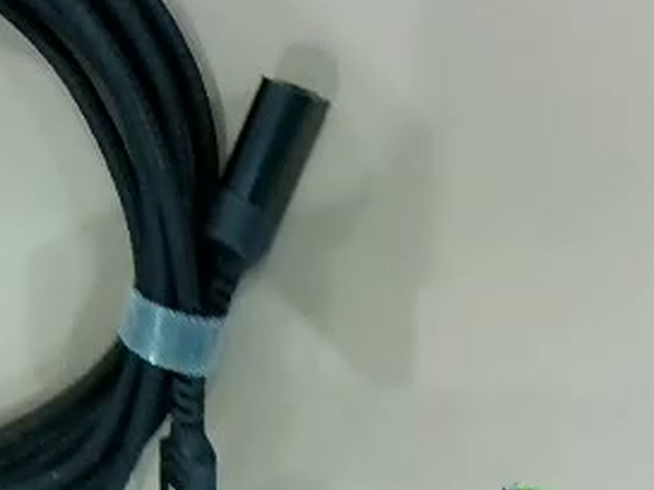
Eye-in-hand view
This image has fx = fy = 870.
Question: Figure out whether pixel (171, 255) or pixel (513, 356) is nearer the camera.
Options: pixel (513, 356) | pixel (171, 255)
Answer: pixel (171, 255)

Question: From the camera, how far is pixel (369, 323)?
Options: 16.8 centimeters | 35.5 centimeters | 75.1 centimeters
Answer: 16.8 centimeters

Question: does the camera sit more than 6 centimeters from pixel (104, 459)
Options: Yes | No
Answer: Yes

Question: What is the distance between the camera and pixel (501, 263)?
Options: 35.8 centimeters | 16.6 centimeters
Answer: 16.6 centimeters

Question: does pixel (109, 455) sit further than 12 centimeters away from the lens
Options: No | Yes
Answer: Yes

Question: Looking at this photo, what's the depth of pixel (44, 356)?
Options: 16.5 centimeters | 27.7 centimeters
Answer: 16.5 centimeters

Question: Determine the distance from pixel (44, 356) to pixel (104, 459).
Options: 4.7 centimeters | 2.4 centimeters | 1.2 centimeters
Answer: 2.4 centimeters

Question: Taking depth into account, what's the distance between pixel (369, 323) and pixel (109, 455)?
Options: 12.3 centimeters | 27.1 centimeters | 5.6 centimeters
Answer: 5.6 centimeters

